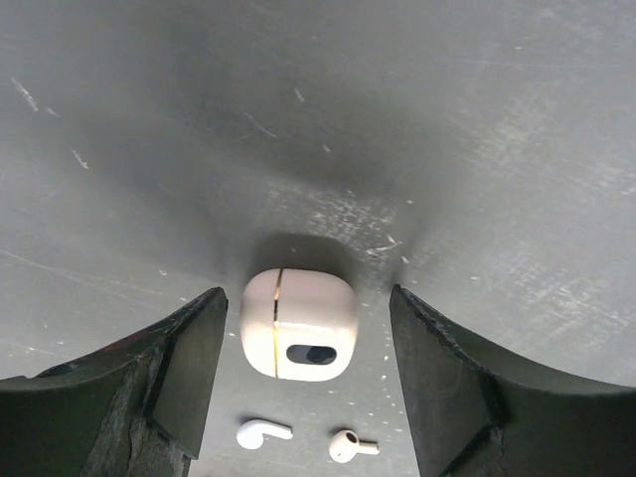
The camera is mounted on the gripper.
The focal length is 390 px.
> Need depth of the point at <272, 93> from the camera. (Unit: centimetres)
11.0 cm
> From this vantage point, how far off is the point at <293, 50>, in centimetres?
10.2 cm
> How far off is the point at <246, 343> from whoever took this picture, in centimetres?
14.2 cm
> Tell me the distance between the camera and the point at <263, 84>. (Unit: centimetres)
10.8 cm
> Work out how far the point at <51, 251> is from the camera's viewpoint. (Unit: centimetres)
15.7 cm
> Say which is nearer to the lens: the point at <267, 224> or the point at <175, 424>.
the point at <175, 424>
